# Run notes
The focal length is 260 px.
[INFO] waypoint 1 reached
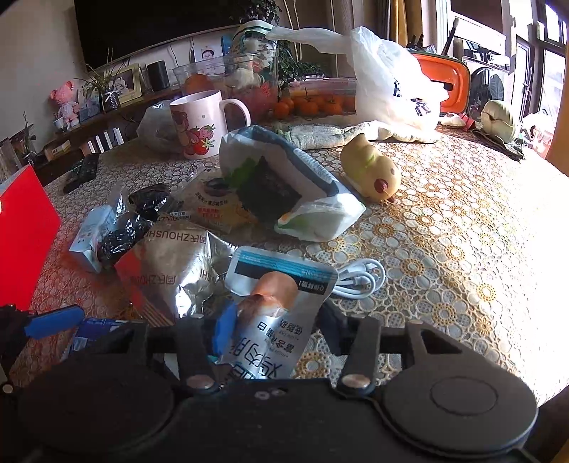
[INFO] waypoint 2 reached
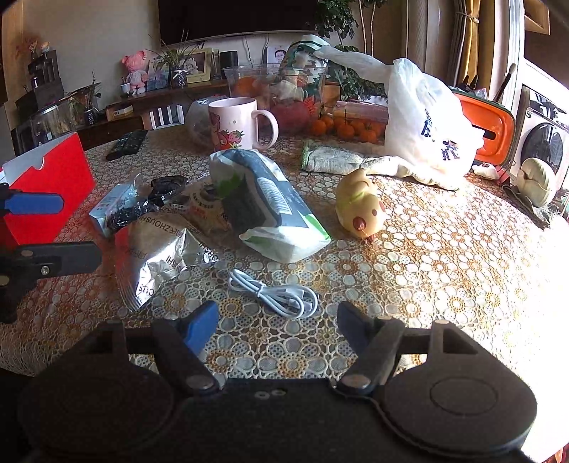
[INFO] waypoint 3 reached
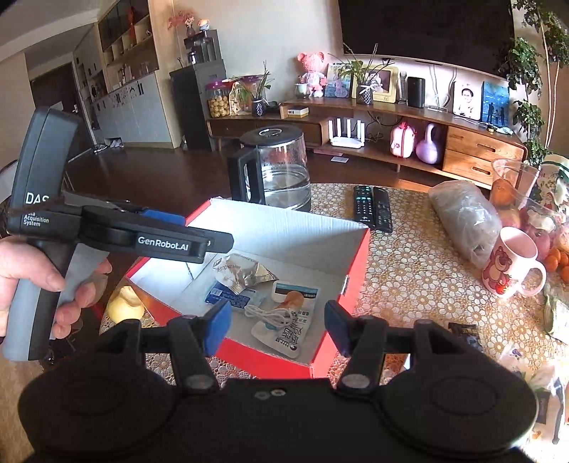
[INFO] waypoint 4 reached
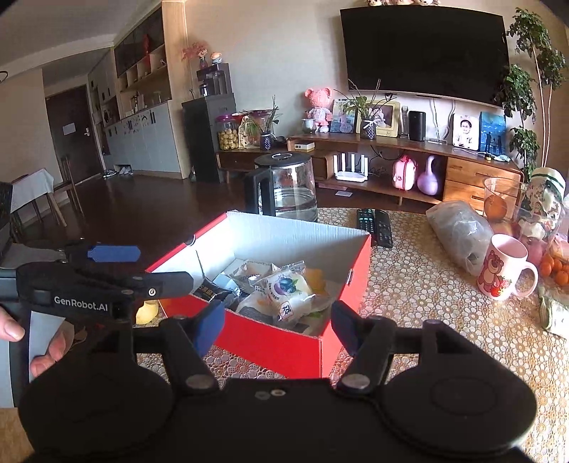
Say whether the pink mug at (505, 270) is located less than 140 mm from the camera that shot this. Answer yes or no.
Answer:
No
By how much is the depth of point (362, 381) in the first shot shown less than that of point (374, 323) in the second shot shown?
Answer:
39 mm
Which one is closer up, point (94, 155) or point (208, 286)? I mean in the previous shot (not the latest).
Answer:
Point (208, 286)
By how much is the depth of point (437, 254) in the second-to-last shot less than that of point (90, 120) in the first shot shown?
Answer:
903 mm
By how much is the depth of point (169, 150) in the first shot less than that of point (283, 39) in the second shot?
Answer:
1048 mm
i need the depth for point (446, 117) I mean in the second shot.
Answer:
Approximately 331 mm
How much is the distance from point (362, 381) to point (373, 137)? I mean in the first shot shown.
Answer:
Approximately 382 mm
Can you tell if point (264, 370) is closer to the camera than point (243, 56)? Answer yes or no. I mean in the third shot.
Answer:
Yes
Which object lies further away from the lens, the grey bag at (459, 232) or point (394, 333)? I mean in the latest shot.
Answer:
The grey bag at (459, 232)
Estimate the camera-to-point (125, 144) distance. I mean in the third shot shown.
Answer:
Approximately 3459 mm
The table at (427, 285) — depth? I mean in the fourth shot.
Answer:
Approximately 424 mm
